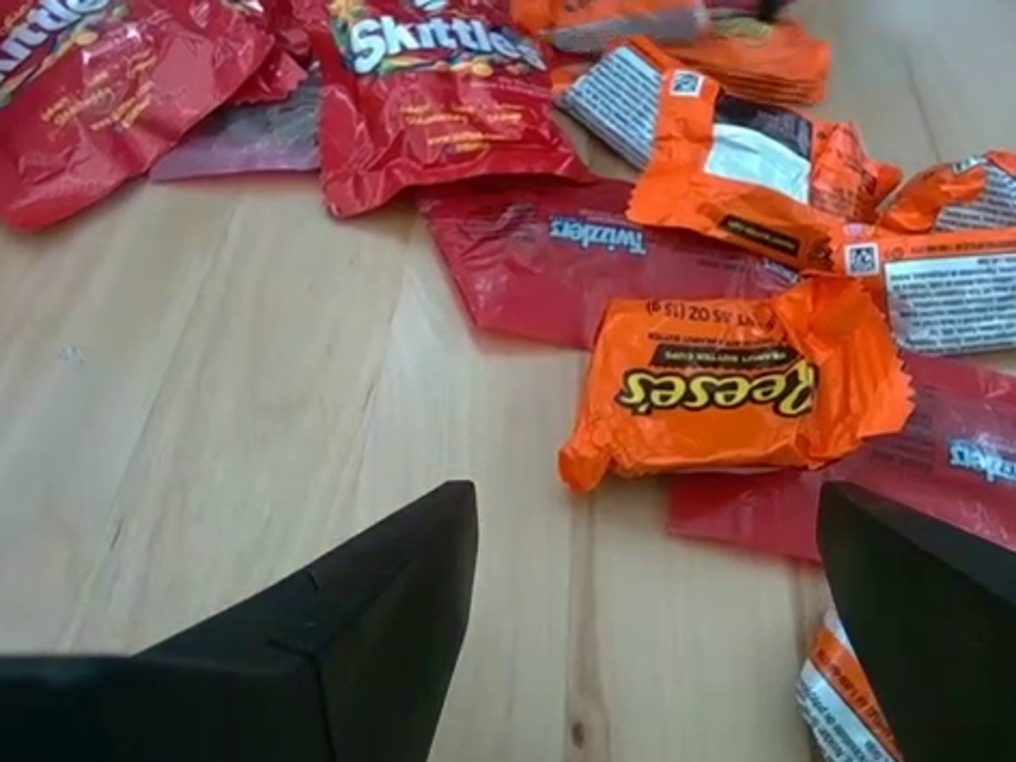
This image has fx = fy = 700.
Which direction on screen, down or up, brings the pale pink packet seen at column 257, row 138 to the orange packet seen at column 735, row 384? Down
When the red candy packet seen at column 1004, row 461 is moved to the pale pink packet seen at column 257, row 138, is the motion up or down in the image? Up
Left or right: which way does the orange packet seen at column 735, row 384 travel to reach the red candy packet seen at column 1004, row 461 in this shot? Right
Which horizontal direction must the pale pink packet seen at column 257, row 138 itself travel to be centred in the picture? Right
